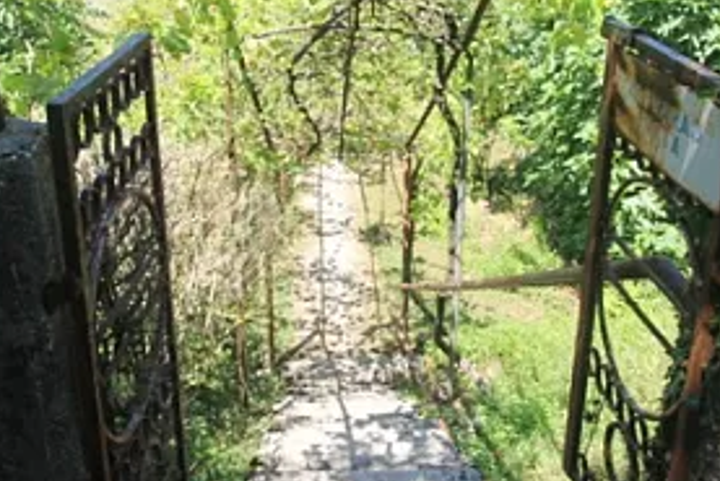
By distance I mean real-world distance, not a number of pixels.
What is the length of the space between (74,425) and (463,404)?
4.58 meters

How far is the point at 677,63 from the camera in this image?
7.06 feet

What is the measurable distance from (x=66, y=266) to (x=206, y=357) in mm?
4062

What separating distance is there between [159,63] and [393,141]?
199 cm

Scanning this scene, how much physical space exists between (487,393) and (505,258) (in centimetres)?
350

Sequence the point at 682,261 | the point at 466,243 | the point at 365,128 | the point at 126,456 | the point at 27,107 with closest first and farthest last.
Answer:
the point at 126,456, the point at 27,107, the point at 365,128, the point at 682,261, the point at 466,243

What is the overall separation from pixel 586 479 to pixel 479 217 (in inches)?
323

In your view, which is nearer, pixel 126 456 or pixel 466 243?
pixel 126 456

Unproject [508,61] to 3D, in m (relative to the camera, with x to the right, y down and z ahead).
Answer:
(1.66, -2.02, 9.16)

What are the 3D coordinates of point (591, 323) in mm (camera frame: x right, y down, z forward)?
(808, 283, 2914)

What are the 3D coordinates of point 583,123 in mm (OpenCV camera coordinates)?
(2332, -1236, 8587)

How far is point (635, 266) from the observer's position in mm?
2807

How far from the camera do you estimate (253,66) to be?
5511 mm

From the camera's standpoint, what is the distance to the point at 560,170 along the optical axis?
9004mm

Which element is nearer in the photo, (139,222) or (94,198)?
(94,198)

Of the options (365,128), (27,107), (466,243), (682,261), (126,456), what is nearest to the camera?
(126,456)

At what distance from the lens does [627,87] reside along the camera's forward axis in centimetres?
256

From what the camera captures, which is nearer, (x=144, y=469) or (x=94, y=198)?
(x=94, y=198)

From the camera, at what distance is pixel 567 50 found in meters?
8.56

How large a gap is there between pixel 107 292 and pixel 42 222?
0.47 metres

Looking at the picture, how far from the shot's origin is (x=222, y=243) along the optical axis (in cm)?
588

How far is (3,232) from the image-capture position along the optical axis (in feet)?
5.78

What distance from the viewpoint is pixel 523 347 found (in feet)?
24.0
